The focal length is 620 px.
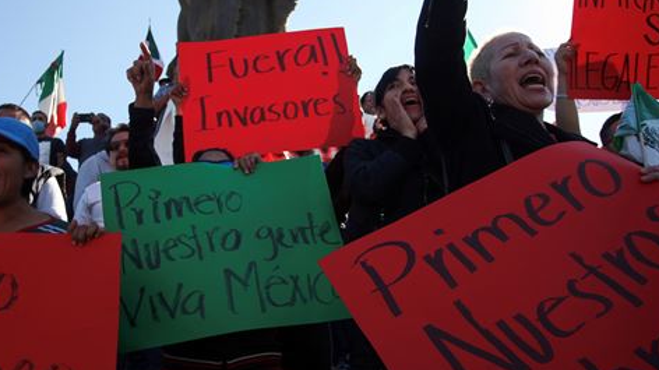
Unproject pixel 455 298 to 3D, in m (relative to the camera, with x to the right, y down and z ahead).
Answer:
(0.31, 0.28, 1.62)

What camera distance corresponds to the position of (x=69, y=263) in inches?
75.2

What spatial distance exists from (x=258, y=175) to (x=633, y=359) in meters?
1.54

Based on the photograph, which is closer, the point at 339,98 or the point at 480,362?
the point at 480,362

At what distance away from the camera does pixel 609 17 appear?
3.58 metres

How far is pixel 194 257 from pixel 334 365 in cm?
350

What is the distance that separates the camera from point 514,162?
178 centimetres

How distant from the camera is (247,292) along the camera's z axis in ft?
7.56

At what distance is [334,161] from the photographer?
10.5 ft

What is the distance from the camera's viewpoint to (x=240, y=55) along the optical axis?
3241 mm

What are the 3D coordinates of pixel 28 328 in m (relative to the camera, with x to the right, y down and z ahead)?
(-0.90, 0.43, 1.79)

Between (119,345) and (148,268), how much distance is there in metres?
0.30

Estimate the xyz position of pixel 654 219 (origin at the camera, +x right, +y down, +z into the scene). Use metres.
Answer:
(0.81, 0.09, 1.68)

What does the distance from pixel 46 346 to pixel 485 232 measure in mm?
1296

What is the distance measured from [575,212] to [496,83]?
60 cm

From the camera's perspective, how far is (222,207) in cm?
249

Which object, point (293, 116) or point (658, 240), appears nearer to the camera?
point (658, 240)

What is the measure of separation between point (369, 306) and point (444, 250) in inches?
9.9

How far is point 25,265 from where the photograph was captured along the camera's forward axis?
1878 millimetres

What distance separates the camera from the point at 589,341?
5.02 feet

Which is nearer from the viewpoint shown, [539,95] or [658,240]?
[658,240]

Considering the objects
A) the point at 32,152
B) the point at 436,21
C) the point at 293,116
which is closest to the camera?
the point at 436,21

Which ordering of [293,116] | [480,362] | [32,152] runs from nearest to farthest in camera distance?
[480,362]
[32,152]
[293,116]
